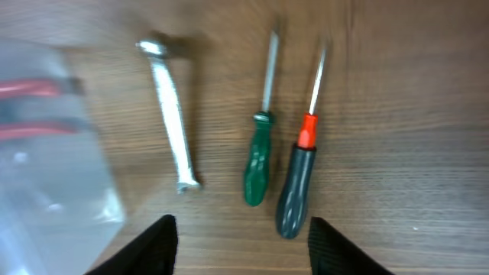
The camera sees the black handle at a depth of 7.1 in.
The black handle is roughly 0.7 in across.
